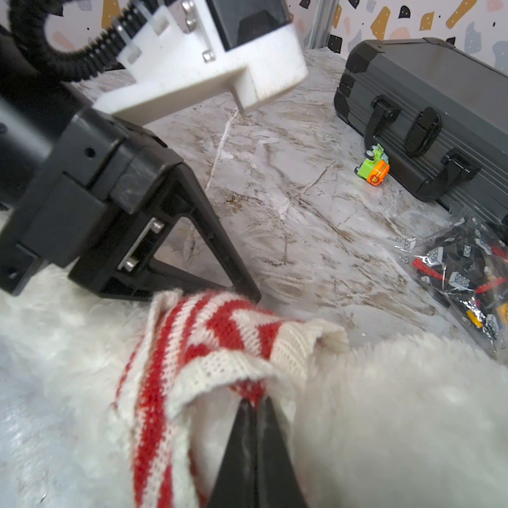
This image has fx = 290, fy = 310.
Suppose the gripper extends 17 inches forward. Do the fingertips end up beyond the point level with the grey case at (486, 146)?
Yes
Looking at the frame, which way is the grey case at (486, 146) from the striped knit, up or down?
Up
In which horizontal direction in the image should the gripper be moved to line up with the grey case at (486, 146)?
Right
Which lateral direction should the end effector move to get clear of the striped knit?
Right
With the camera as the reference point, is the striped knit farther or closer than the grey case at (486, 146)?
Closer
